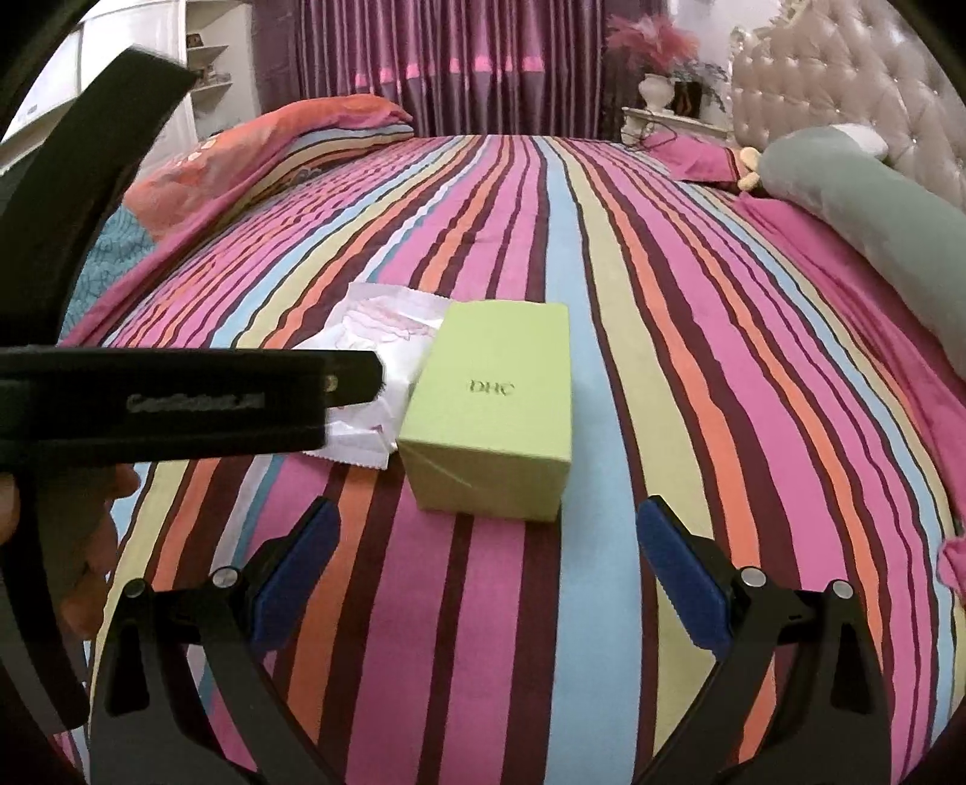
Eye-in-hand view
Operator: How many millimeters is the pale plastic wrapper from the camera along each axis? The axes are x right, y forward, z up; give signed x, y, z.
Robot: (-50, 184, 38)
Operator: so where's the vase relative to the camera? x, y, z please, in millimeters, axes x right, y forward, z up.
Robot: (792, 1182, 1391)
